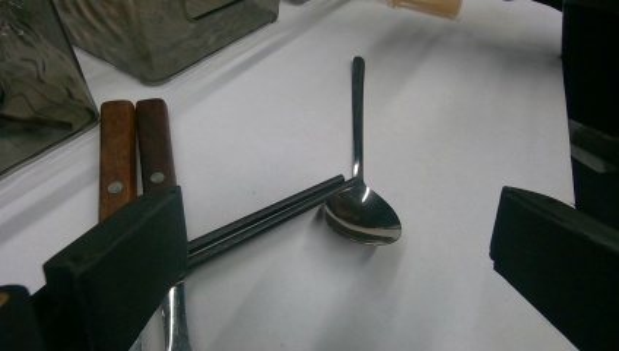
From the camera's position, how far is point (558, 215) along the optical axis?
6.6cm

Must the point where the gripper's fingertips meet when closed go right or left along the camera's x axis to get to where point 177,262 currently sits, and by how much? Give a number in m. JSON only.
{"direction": "left", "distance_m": 0.042}

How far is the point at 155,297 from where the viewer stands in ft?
0.23

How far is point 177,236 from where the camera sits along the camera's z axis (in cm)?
7.8

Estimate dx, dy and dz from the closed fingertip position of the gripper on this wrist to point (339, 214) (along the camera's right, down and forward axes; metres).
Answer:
(0.004, 0.010, 0.034)

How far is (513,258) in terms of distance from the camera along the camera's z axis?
0.08m

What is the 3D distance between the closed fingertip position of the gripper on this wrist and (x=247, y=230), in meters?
0.05

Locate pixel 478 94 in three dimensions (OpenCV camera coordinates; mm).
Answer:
(143, -69, 267)

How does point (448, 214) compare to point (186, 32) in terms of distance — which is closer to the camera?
point (448, 214)

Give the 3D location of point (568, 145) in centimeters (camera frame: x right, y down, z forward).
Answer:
(19.8, -2.3, 24.0)

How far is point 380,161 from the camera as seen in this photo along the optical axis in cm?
19.5

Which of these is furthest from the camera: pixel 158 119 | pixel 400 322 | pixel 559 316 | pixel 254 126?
pixel 254 126

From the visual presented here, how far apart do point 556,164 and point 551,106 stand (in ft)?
0.27

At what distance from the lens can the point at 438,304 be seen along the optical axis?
0.14 meters

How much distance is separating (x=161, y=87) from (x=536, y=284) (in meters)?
0.22

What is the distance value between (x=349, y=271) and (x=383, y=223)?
1.07 inches

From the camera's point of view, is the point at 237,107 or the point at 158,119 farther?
the point at 237,107

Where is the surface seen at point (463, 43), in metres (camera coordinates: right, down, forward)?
(0.163, -0.140, 0.333)

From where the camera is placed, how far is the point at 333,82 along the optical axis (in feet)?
0.80

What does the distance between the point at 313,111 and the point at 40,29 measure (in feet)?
0.47

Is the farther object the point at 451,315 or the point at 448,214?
the point at 448,214

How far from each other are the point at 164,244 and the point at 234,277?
0.220 feet

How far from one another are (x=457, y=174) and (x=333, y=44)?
16.1 centimetres

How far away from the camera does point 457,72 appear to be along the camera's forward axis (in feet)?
0.94

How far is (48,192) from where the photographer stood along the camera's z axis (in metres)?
0.14

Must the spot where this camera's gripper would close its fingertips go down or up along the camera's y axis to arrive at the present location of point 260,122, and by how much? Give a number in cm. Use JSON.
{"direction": "up", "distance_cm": 4.1}

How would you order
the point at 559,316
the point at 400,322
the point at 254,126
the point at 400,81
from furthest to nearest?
the point at 400,81, the point at 254,126, the point at 400,322, the point at 559,316
